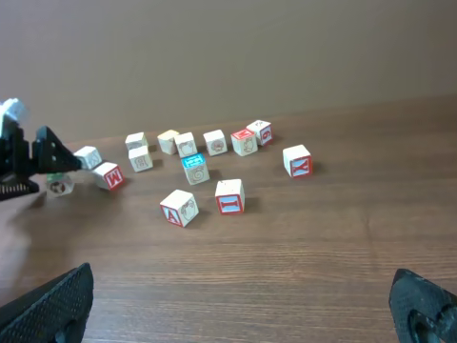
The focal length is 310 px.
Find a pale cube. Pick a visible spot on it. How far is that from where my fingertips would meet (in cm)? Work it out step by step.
Where the fingertips would meet: pixel (241, 284), depth: about 9.5 cm
Pale cube: pixel (296, 155), depth: about 40.2 cm
Forward = object depth - fingertip depth = 40.2 - 9.5 = 30.7 cm
Right of the fingertips: about 7.1 cm
Down from the fingertips: about -5.4 cm
Total distance = sqrt(forward^2 + right^2 + down^2) = sqrt(30.7^2 + 7.1^2 + (-5.4)^2) = 32.0 cm
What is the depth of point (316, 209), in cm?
35.4
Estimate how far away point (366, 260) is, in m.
0.284
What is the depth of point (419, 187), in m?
0.353
